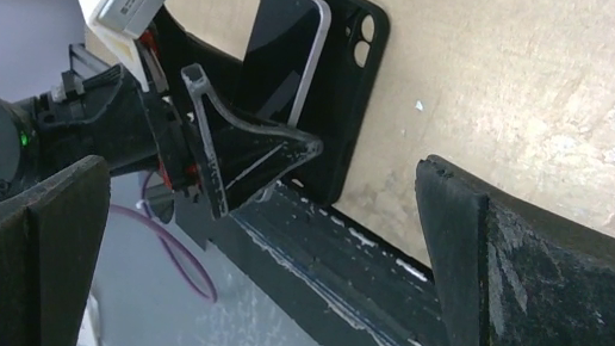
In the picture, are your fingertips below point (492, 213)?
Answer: No.
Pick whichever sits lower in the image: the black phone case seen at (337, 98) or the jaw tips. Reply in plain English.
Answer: In the image, the jaw tips appear lower than the black phone case seen at (337, 98).
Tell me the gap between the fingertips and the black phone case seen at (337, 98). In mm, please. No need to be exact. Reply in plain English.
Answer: My estimate: 205 millimeters.
